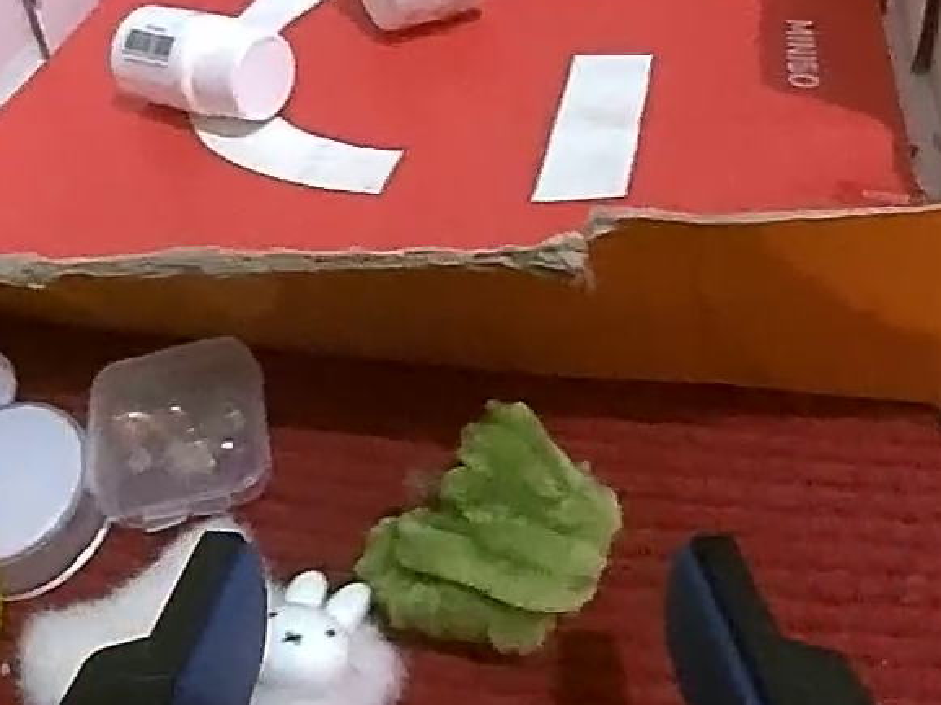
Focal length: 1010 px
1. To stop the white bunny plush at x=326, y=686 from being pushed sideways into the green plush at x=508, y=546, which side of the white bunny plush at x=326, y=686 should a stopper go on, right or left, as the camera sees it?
right
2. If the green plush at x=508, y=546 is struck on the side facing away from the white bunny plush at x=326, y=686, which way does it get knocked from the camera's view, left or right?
left
